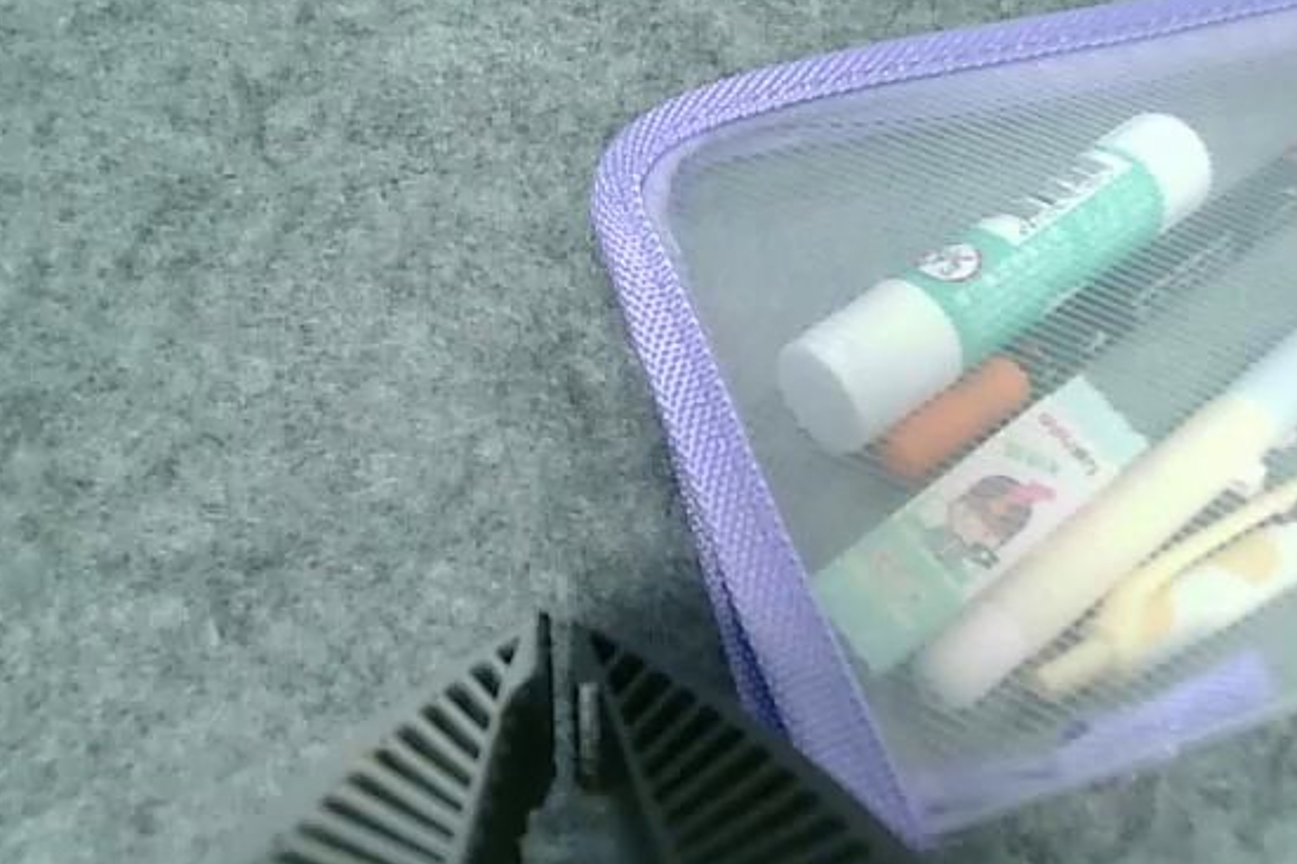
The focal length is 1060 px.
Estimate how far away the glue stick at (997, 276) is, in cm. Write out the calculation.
Actual size ≈ 2.0 cm
Edge pixels: (965, 231), (1030, 323)
Size in pixels = sqrt((1030 - 965)^2 + (323 - 231)^2) = 113 px
Depth = focal length * actual size / size in pixels = 1060 * 2.0 / 113 = 18.8 cm
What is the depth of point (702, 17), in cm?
20.4
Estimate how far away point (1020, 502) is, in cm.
16.9
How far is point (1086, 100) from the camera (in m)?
0.205
